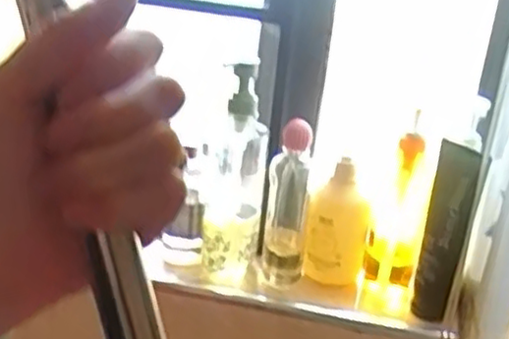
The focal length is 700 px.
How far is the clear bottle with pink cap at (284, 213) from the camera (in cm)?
86.2
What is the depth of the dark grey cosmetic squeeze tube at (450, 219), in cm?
80.1
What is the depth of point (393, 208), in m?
0.82
